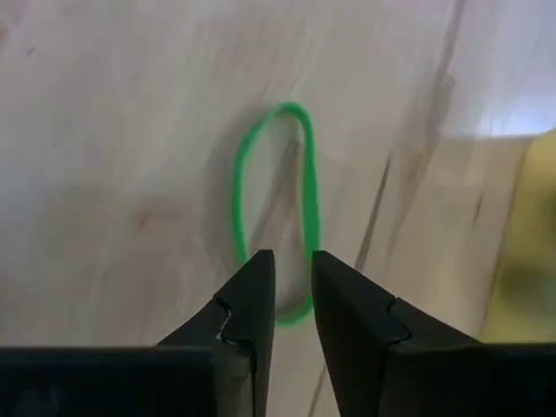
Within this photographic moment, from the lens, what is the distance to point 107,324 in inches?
4.21

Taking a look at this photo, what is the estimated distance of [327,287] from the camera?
0.301 ft

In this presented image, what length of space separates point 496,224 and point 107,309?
17.1 cm

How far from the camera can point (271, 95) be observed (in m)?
0.133

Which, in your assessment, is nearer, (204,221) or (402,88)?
(204,221)

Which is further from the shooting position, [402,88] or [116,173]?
[402,88]

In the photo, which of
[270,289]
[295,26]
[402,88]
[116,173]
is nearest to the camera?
[270,289]

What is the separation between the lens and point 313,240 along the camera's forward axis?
0.137 meters

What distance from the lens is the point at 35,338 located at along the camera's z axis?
99mm

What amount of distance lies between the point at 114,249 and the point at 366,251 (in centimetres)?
9.1

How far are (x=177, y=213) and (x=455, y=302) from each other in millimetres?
126

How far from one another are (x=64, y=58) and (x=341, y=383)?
11.3 centimetres

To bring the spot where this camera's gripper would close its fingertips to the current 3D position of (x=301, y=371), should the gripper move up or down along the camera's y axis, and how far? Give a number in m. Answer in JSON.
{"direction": "down", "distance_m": 0.039}

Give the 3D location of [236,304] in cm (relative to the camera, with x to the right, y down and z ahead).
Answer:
(-0.8, 1.8, 7.1)

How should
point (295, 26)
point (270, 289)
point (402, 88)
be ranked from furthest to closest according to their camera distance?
point (402, 88) → point (295, 26) → point (270, 289)

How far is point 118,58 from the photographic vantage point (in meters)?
0.111

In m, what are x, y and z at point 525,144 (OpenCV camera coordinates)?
(0.124, -0.032, 0.192)

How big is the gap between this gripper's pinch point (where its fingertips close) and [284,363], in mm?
41

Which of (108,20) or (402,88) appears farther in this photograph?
(402,88)

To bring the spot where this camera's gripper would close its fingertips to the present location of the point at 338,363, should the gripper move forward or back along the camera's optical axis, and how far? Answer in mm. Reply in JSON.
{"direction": "back", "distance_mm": 25}

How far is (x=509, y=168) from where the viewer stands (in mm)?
187

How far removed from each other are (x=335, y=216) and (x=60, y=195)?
91 mm

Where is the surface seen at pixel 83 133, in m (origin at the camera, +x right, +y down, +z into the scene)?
(-0.056, -0.021, 0.106)

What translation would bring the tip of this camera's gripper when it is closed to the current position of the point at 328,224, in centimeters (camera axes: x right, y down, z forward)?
(1.1, -1.2, 3.1)

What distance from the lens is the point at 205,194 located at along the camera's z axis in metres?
0.121

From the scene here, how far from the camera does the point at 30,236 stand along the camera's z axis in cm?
10.0

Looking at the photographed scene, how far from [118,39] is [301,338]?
114 mm
